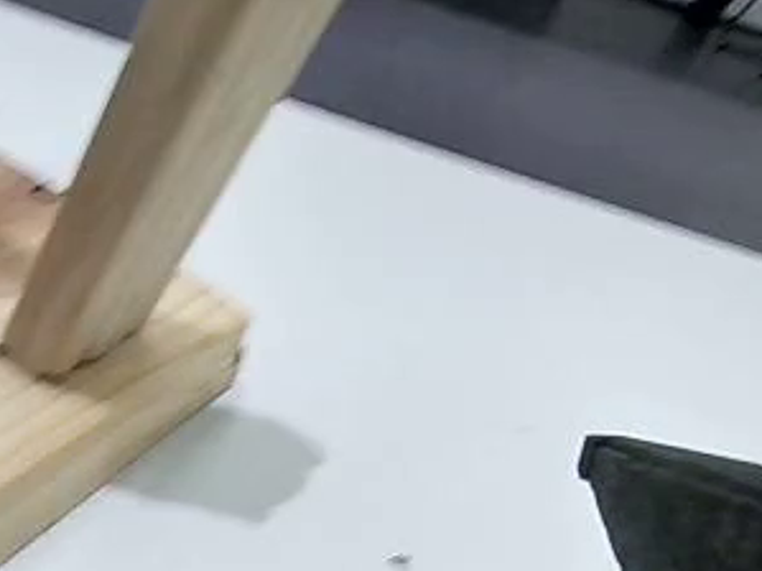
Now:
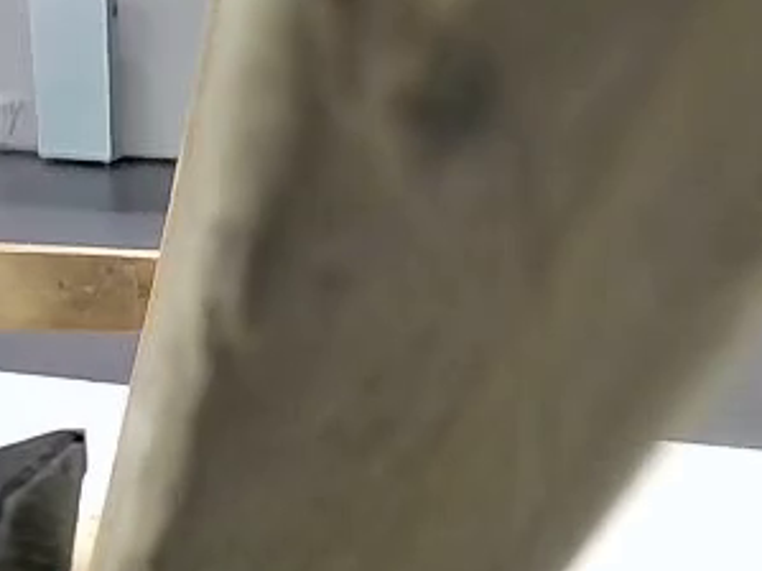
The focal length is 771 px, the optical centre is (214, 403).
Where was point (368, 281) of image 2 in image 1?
moved
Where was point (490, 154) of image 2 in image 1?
moved
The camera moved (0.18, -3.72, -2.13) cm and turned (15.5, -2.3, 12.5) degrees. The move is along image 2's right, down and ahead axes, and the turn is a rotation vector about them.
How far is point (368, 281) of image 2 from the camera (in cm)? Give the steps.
In image 1: it moved, so can't triangulate
Depth ~ 4.3 cm
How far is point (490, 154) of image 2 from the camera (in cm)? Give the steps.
In image 1: it moved, so can't triangulate
Depth ~ 4.0 cm
